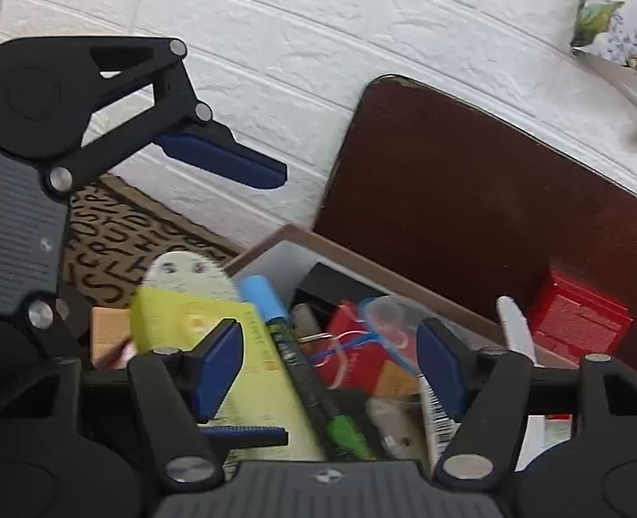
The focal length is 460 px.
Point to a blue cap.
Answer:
(264, 297)

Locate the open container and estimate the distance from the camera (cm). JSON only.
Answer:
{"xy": [274, 245], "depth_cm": 34.0}

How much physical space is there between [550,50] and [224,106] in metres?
0.341

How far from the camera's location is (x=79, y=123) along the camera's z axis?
15.4cm

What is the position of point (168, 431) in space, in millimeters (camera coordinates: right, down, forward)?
(-23, 27, 66)

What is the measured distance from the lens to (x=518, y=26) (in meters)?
0.360

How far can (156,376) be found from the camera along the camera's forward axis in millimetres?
82

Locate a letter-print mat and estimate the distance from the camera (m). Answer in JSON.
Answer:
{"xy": [116, 237], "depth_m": 0.442}

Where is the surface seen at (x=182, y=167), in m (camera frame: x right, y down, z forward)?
(-0.162, -0.107, 0.533)

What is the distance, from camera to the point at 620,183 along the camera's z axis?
0.381m

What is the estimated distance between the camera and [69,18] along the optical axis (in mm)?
505

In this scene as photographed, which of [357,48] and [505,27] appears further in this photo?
[357,48]

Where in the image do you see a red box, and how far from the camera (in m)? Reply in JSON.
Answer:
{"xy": [578, 325], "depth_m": 0.395}

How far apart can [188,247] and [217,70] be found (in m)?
0.193

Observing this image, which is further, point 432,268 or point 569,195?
point 432,268

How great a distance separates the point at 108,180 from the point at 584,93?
20.88 inches

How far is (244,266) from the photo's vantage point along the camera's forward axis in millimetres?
311

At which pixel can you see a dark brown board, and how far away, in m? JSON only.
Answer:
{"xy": [545, 219], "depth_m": 0.407}

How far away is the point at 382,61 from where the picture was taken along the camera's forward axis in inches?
16.39

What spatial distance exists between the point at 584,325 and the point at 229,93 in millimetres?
435

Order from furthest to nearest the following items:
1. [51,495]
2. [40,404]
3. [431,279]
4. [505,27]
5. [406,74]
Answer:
1. [431,279]
2. [406,74]
3. [505,27]
4. [40,404]
5. [51,495]

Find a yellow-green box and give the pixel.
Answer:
(266, 392)

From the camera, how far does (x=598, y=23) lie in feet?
0.985
